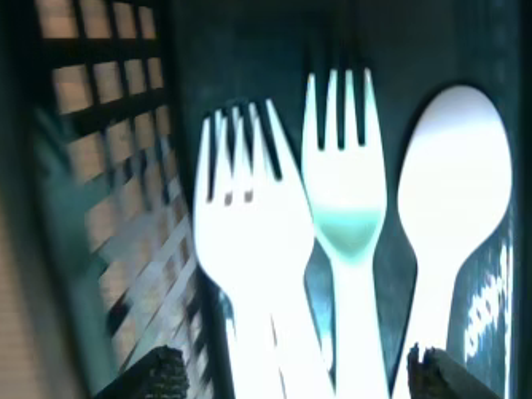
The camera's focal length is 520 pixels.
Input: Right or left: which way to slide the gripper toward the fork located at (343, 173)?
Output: right
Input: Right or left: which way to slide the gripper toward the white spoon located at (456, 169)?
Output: right
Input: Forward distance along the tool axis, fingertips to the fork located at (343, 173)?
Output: 7.7 centimetres
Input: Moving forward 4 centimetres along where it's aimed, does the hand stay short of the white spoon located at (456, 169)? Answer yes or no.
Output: yes
